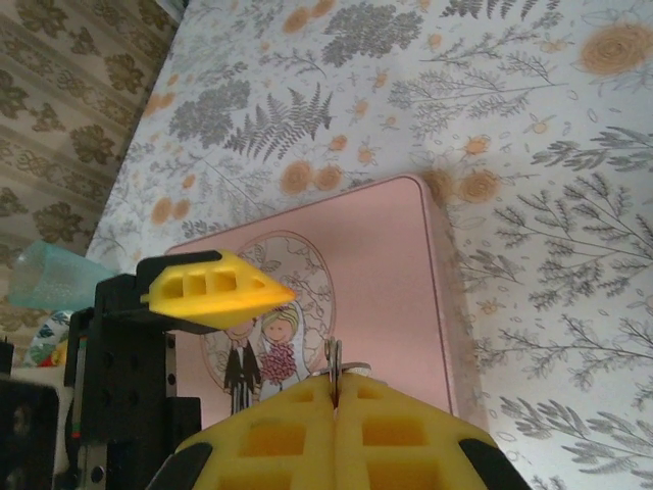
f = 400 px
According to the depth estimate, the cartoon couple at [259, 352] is 10.6 inches from the camera.
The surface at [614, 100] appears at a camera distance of 11.4 inches.
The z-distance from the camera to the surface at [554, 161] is 11.7 inches.
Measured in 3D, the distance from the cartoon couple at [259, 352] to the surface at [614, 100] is 12.3 inches.
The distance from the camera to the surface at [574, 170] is 11.3 inches.
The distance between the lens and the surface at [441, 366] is 8.1 inches.
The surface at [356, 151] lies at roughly 15.5 inches from the camera.
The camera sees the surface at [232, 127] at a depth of 20.0 inches.
